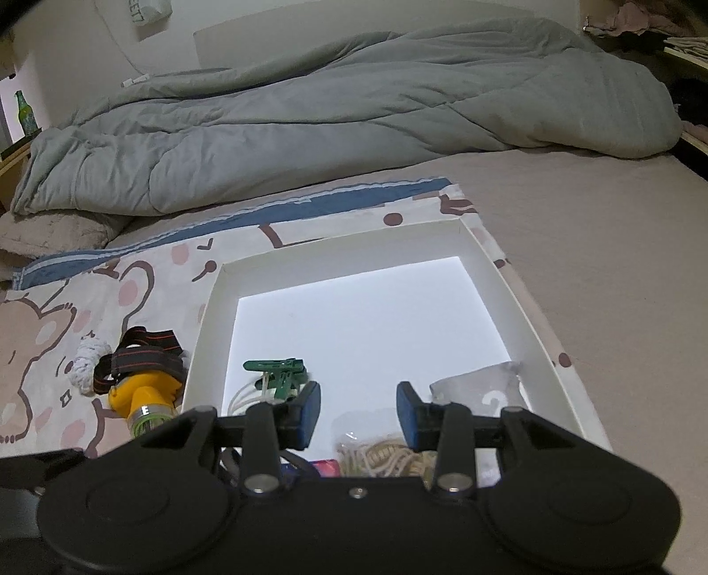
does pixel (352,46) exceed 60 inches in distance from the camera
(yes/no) No.
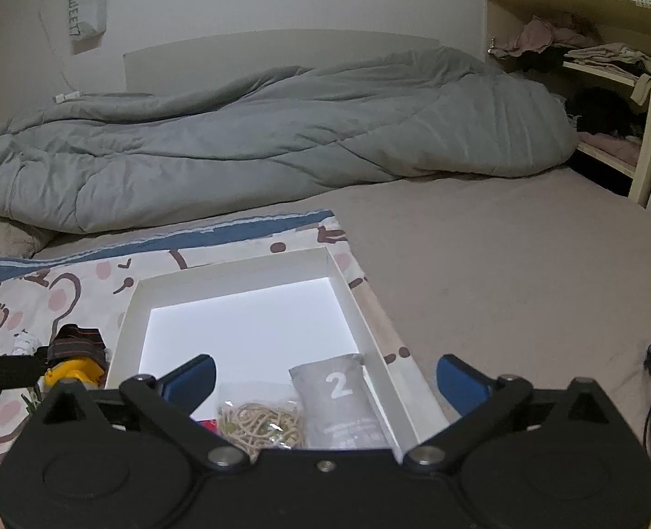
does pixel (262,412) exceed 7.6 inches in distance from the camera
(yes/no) Yes.
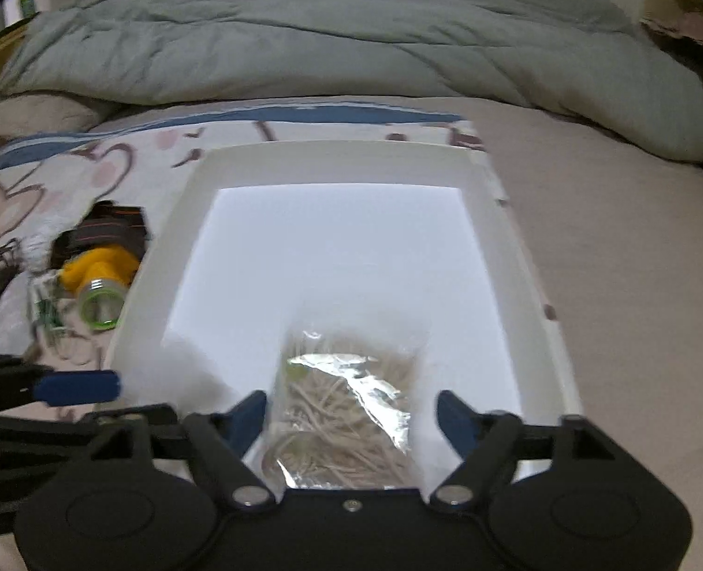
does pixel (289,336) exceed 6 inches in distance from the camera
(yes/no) Yes.
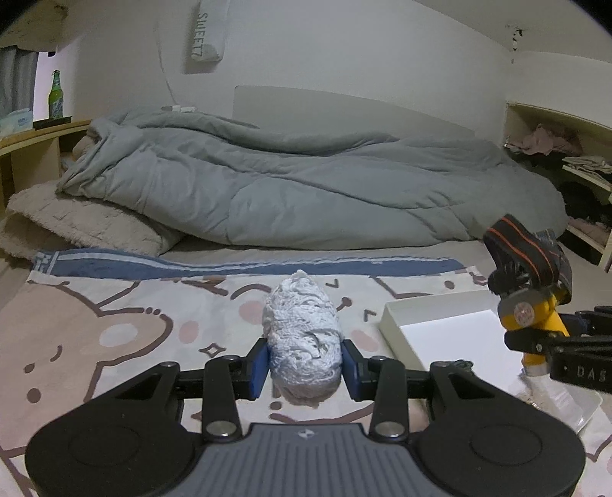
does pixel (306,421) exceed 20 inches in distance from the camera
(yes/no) No.
